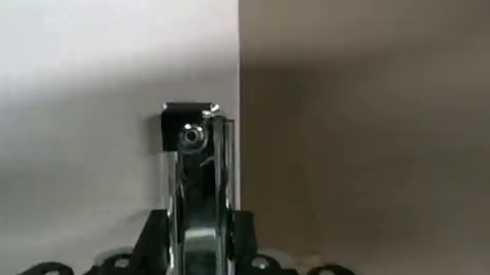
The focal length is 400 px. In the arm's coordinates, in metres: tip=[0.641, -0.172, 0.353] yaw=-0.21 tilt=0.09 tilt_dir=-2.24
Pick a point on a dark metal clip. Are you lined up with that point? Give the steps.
Dark metal clip: pixel (194, 206)
Spot straight below the gripper: (203, 231)
Gap right in the image ~ -0.003 m
Gap up in the image ~ 0.014 m
Image right, in the arm's axes = (cos(yaw), sin(yaw)) = (cos(-0.21), sin(-0.21)) = (0.978, -0.208)
Image up, in the arm's axes = (-sin(yaw), cos(yaw)) = (0.208, 0.978)
Move = gap right * image right + gap up * image up = -0.003 * (0.978, -0.208) + 0.014 * (0.208, 0.978) = (0.000, 0.014) m
New position = tip + move = (0.641, -0.172) + (0.000, 0.014) = (0.641, -0.158) m
Distance to move = sqrt(0.000**2 + 0.014**2) = 0.014 m
Lined up (within 0.02 m)? 0.014 < 0.02, so yes
